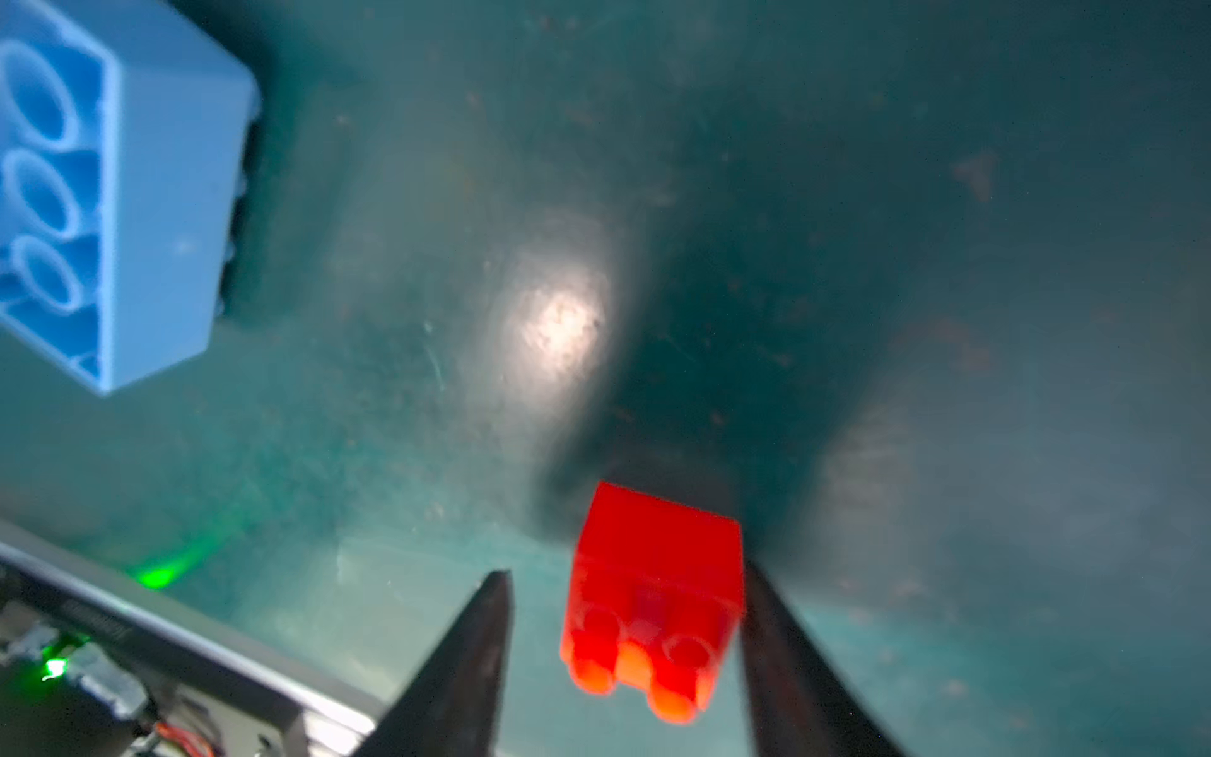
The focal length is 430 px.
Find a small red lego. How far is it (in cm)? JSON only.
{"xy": [653, 616], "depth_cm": 8.0}
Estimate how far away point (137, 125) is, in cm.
6.1
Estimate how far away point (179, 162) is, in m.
0.069
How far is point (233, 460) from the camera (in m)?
0.125
